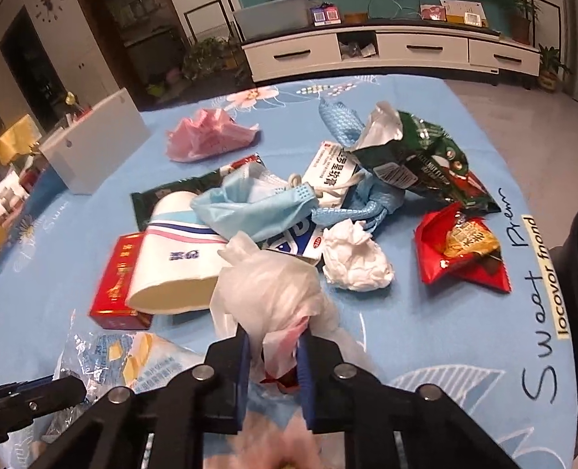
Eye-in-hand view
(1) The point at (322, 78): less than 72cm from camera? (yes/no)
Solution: No
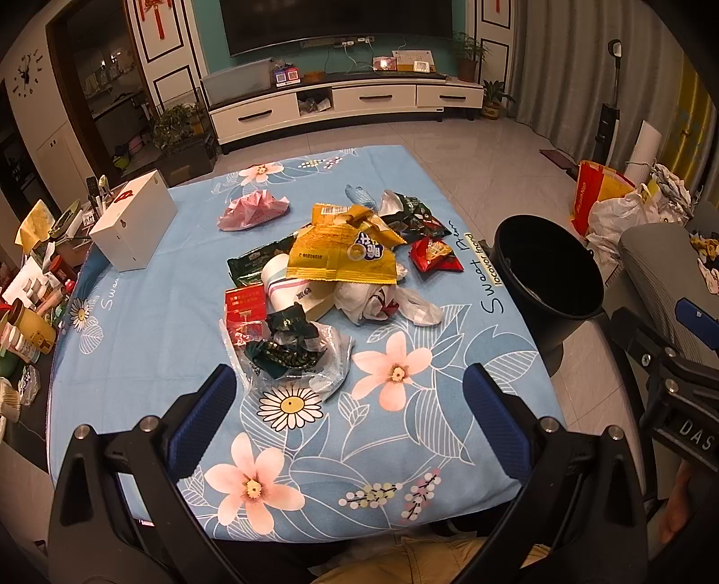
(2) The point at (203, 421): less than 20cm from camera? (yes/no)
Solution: Yes
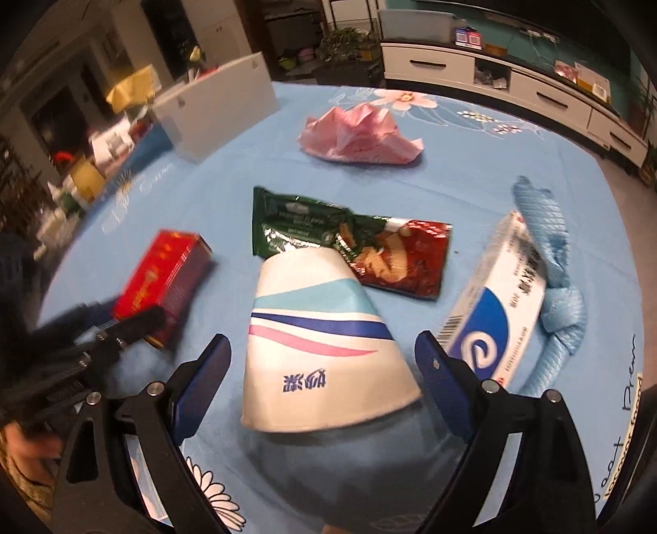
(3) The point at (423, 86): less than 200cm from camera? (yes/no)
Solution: Yes
